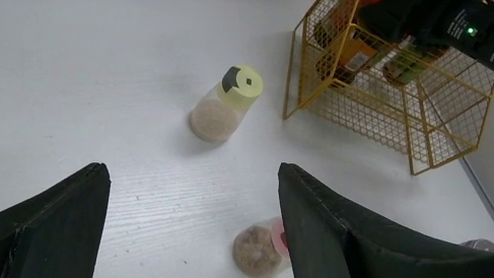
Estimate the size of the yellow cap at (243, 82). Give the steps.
Real size ~ 5.5 cm
Endpoints: (226, 105), (254, 70)
Size in the image = sqrt((254 - 226)**2 + (105 - 70)**2) = 45 px
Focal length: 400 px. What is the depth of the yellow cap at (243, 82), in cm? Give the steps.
Depth = focal length * real size / size in the image = 400 * 5.5 / 45 = 48.9 cm
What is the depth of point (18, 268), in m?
0.077
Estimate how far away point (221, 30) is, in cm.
64.8
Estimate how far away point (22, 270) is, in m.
0.079
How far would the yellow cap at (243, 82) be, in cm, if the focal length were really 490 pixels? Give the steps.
Depth = focal length * real size / size in the image = 490 * 5.5 / 45 = 59.9 cm
